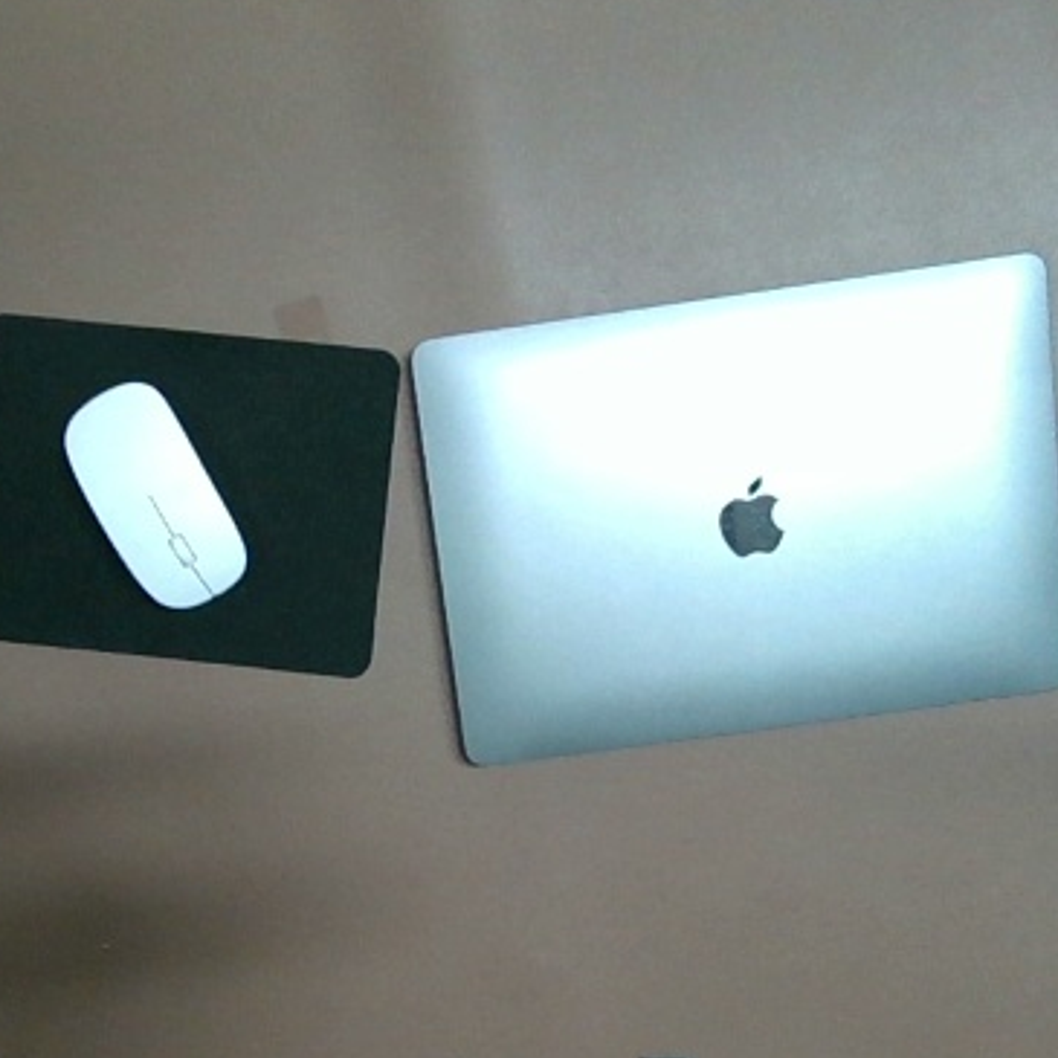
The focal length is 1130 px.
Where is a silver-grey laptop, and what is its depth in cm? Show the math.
Pixel: (769, 508)
Edge pixels: (440, 554), (1057, 469)
Size in the image = sqrt((1057 - 440)^2 + (554 - 469)^2) = 623 px
True size: about 30.1 cm
Distance from the camera = focal length * true size / size in the image = 1130 * 30.1 / 623 = 54.6 cm
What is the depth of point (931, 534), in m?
0.54
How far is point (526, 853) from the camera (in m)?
0.58
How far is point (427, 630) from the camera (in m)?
0.56
